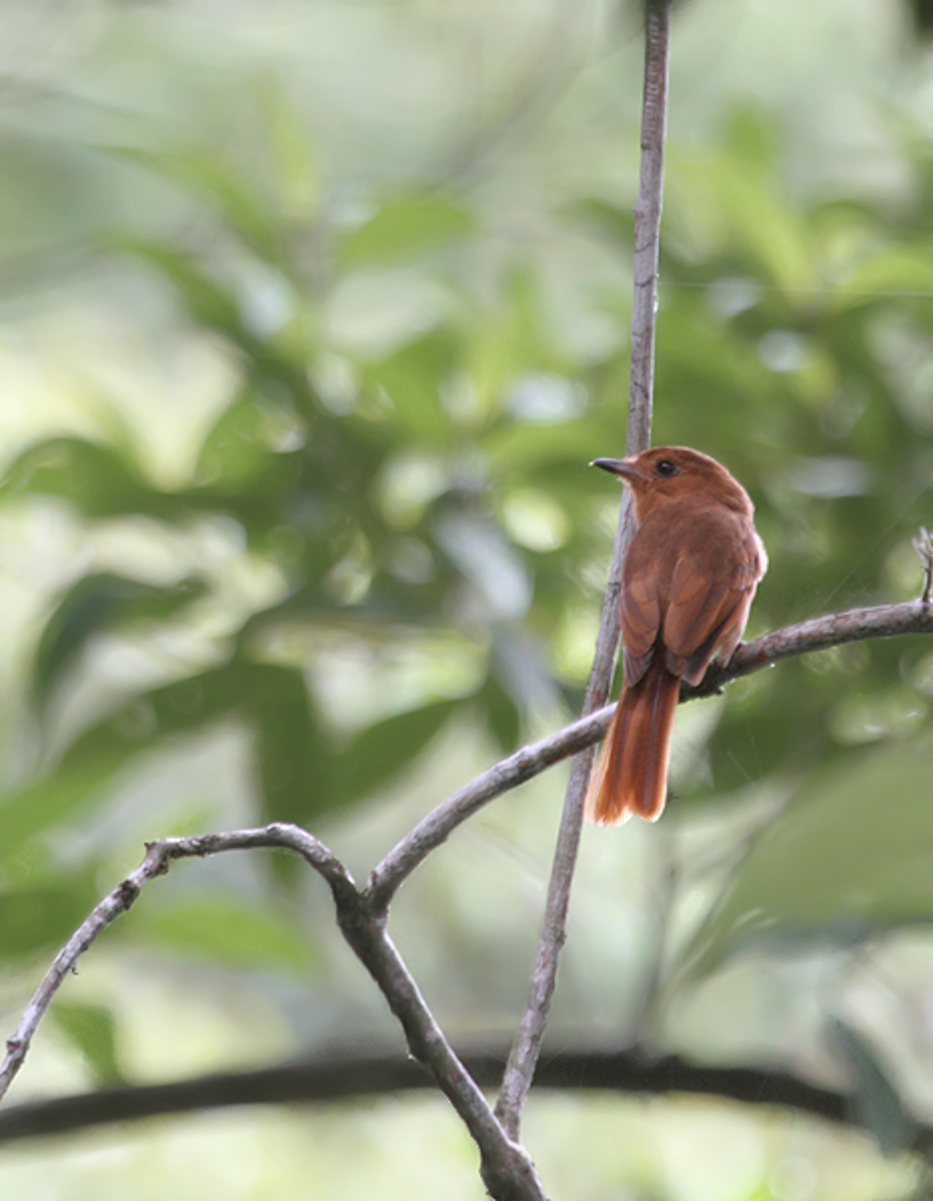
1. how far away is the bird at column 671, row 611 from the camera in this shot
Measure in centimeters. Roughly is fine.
Approximately 82 cm
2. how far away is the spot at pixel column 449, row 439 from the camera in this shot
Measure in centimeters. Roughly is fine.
Approximately 106 cm
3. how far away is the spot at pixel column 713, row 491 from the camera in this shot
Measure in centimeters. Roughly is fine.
Approximately 93 cm
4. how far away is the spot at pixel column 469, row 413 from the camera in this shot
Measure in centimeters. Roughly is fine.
Approximately 109 cm
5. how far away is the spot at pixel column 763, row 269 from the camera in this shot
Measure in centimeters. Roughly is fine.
Approximately 110 cm
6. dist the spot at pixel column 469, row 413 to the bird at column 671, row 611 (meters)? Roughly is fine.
Approximately 0.30 m
